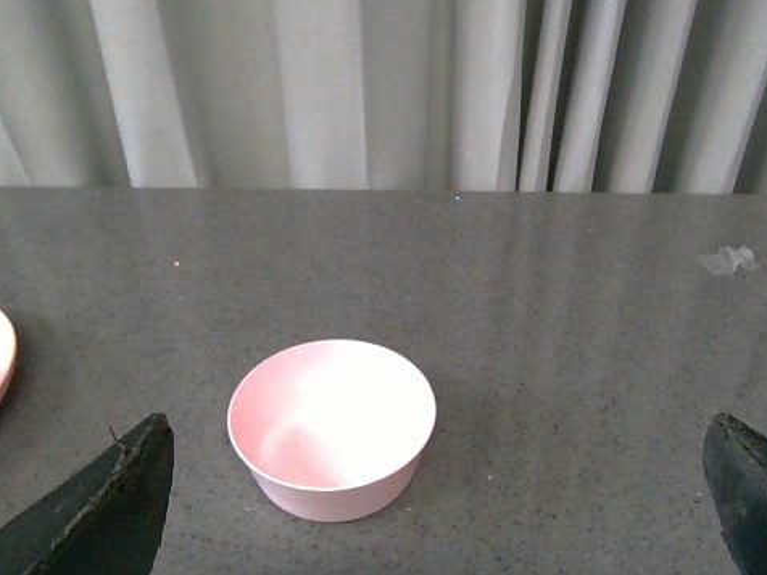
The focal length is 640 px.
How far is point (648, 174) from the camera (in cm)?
68.8
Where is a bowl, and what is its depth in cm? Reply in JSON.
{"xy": [332, 434], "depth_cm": 40.9}
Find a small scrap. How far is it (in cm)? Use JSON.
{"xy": [727, 258], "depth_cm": 59.8}
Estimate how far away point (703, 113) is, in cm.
66.0
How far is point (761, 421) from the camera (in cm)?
41.8
